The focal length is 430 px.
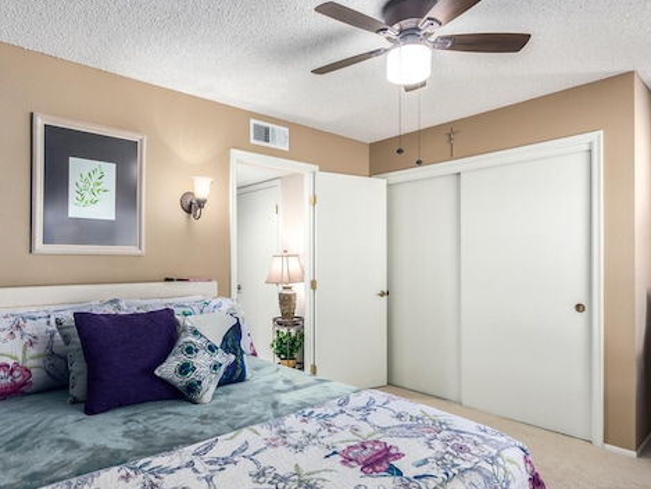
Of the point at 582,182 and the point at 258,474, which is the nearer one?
the point at 258,474

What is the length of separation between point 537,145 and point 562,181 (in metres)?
0.33

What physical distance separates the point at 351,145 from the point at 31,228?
305 centimetres

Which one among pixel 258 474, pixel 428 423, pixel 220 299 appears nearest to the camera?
pixel 258 474

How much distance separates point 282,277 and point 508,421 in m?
2.20

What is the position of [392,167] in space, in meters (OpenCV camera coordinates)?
(0.65, -0.77, 4.43)

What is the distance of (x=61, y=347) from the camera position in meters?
1.88

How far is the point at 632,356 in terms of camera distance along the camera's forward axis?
305 centimetres

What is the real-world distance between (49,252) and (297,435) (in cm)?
189

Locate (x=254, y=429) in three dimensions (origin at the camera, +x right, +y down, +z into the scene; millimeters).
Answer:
(-249, 645, 1464)

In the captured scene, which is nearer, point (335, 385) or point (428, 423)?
point (428, 423)

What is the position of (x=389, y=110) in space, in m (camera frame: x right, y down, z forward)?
(0.51, -1.10, 3.65)

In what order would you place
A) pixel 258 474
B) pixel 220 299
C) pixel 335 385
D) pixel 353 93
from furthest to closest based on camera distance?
pixel 353 93
pixel 220 299
pixel 335 385
pixel 258 474

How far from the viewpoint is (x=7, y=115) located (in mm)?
2253

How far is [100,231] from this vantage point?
8.51ft

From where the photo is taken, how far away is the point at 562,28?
245cm

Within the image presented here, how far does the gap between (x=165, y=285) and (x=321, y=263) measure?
1.55m

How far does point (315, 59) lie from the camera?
267 cm

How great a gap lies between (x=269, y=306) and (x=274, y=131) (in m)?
2.01

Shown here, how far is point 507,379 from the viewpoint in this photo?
11.9ft

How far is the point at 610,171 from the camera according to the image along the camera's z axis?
3.16 m

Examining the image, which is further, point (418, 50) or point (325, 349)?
point (325, 349)

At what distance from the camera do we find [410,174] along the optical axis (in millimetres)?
4286
